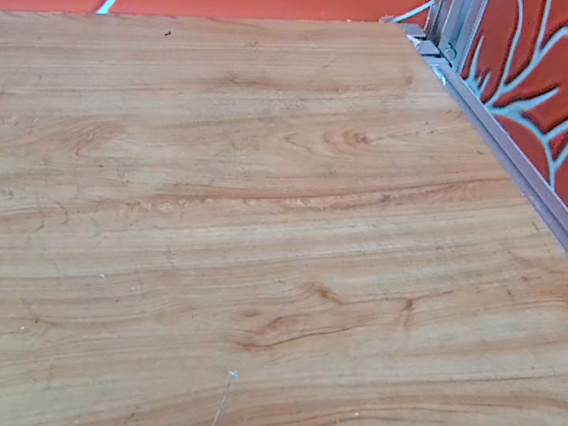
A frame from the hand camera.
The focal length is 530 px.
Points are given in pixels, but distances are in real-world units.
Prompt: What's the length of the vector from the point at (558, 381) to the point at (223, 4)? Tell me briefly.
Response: Estimated: 365 millimetres.

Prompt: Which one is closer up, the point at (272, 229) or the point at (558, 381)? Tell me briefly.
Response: The point at (558, 381) is nearer the lens.

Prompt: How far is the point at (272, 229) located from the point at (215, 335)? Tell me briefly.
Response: I'd say 68 millimetres.

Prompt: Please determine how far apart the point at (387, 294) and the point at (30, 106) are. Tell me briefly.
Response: I get 224 millimetres.

